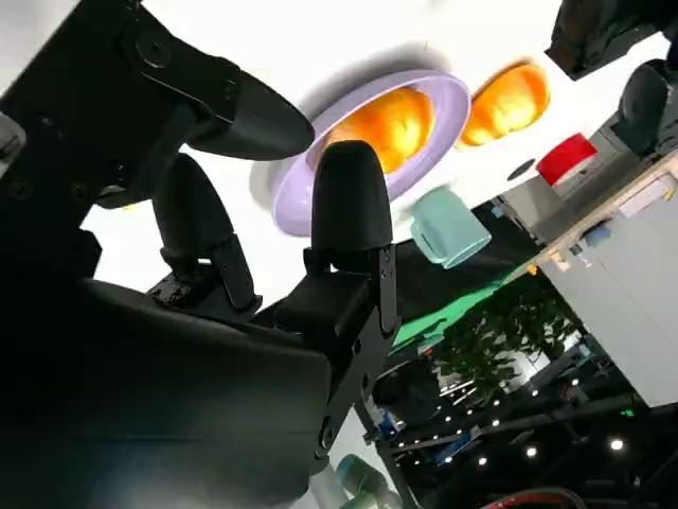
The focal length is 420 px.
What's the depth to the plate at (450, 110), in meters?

Somewhere near 0.4m.

